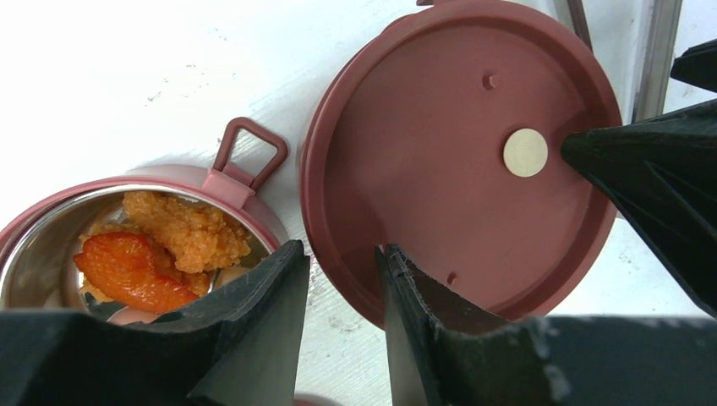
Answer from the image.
Should the end effector go left or right so it's aligned with the maroon lid? Answer: Easy: right.
Guess how far the maroon lid is from the lens. Answer: Somewhere near 15.0 cm.
